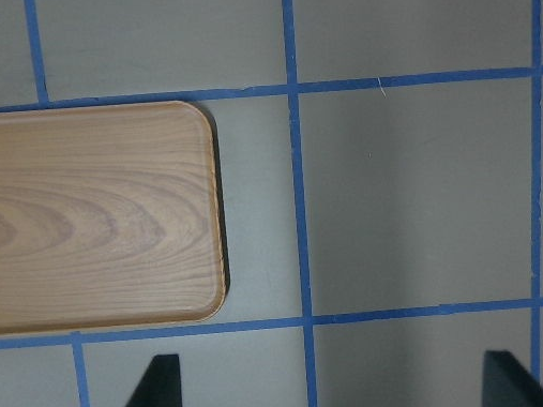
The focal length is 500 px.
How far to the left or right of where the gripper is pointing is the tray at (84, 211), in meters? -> 0.223 meters to the left
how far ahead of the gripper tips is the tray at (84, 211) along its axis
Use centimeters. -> 34.1 centimeters
